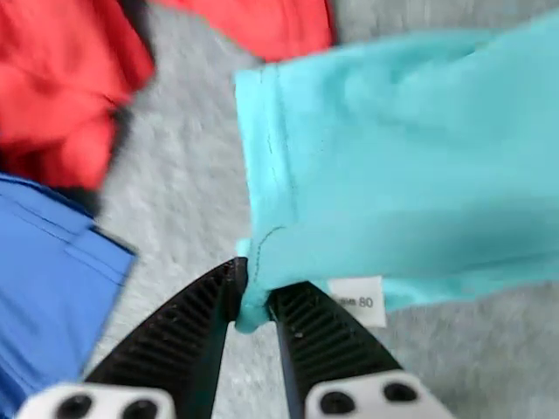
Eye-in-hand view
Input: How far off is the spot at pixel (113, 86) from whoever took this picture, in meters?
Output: roughly 0.170 m
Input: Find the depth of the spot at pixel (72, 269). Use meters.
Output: roughly 0.205 m
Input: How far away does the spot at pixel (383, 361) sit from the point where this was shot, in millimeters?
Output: roughly 83 mm
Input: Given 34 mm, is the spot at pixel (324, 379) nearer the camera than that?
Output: no
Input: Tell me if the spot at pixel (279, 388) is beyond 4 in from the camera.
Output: yes
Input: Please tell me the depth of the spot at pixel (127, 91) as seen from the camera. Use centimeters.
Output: roughly 17.5 cm
